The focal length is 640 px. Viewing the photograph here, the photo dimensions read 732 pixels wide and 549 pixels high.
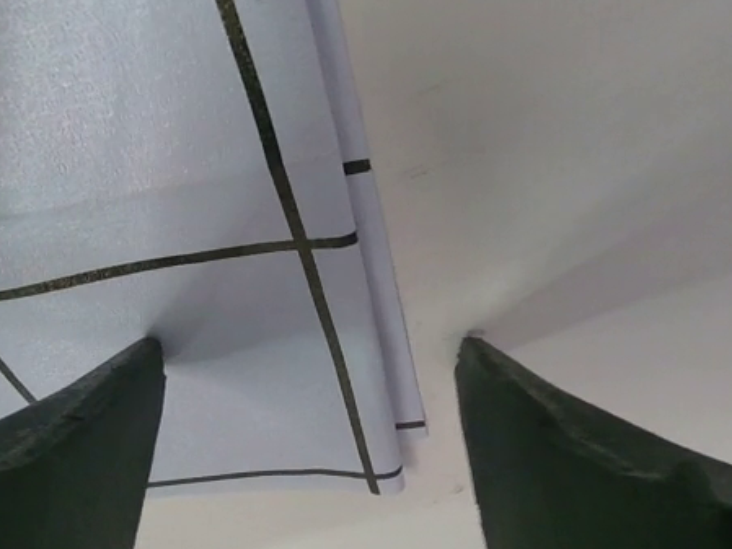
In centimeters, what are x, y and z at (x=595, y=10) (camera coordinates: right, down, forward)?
(3.5, -4.1, 10.0)

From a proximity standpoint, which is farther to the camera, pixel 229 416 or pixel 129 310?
pixel 229 416

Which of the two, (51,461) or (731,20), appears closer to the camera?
(51,461)

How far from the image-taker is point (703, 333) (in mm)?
154

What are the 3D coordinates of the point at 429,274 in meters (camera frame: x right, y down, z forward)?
(0.013, 0.000, 0.137)

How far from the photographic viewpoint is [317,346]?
0.496ft

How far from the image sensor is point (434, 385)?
164 millimetres

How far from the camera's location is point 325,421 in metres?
0.173

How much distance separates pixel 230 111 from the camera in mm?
109

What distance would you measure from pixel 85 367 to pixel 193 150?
2.86 inches

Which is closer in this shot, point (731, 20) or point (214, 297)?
point (731, 20)

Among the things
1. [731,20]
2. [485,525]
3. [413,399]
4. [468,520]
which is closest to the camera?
[731,20]

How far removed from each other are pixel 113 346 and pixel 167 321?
0.017 metres

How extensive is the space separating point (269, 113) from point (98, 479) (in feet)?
0.221

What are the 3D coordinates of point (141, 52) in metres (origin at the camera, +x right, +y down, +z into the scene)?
(-0.036, -0.036, 0.100)

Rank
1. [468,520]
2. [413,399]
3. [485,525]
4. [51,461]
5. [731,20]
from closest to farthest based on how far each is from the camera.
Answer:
[51,461], [731,20], [485,525], [413,399], [468,520]

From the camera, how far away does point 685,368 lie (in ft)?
0.534

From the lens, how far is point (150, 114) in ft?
0.354

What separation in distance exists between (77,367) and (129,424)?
4.6 cm

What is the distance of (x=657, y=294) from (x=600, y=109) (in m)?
0.051

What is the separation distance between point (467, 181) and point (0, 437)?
0.088 meters

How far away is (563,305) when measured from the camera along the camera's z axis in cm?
14.5

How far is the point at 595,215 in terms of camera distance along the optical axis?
5.03 inches
